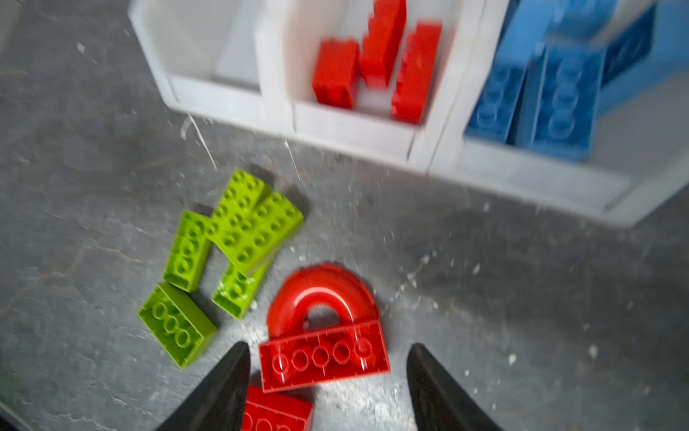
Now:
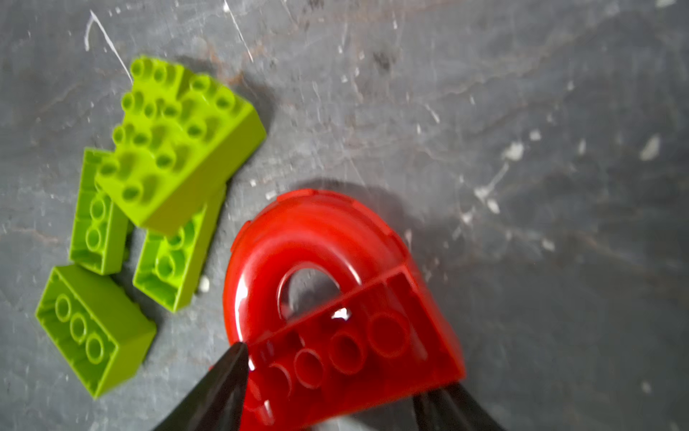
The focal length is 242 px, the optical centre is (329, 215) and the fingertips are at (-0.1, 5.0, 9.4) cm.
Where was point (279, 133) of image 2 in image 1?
[311, 224]
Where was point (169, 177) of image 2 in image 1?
[258, 249]
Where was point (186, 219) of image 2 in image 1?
[257, 269]
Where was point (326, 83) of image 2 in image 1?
[340, 204]
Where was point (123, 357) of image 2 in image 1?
[202, 345]
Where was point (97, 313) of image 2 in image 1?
[188, 316]
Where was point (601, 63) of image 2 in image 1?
[461, 227]
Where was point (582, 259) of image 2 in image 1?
[448, 314]
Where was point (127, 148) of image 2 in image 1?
[230, 226]
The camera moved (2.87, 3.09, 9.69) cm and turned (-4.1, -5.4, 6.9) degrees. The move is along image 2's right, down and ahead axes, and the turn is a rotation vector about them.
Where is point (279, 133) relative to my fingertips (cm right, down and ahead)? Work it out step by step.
Same point in image 1: (311, 224)
Lens distortion: small
Corrected for the turn = (311, 224) rotated by (4.1, 5.4, -6.9) degrees = (334, 207)
Shift in y = 207 - 133 = 74 px
Pixels from centre = 207 - 215 = -8 px
Depth = (focal length · move down - pixels from centre · move ahead) / shift = (242 · 3.09 - (-8) · 9.69) / 74 = (747.78 - (-77.52)) / 74 = 825.3 / 74 = 11.2 cm
Right of the camera ≈ -2.3 cm
Down from the camera ≈ -3.6 cm
Offset = (right, down, depth) - fingertips = (-2.3, -3.6, 11.2) - (-0.1, 5.0, 9.4) = (-2.2, -8.6, 1.8) cm
Would the fingertips close on that exact spot? no
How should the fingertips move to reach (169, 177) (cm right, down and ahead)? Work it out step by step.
Same point in image 1: (258, 249)
Lens distortion: small
Corrected for the turn = (258, 249) rotated by (4.1, 5.4, -6.9) degrees = (286, 238)
Shift in x = 286 - 169 = 117 px
Pixels from centre = 286 - 329 = -43 px
Depth = (focal length · move right - pixels from centre · move ahead) / shift = (242 · 2.87 - (-43) · 9.69) / 117 = (694.54 - (-416.67)) / 117 = 1111.21 / 117 = 9.5 cm
Right of the camera = (x - centre x) · depth / focal length = (169 - 329) · 9.5 / 242 = -6.3 cm
Down from the camera = (y - centre y) · depth / focal length = (177 - 215) · 9.5 / 242 = -1.5 cm
Offset = (right, down, depth) - fingertips = (-6.3, -1.5, 9.5) - (-0.1, 5.0, 9.4) = (-6.2, -6.5, 0.1) cm
Would the fingertips close on that exact spot? no
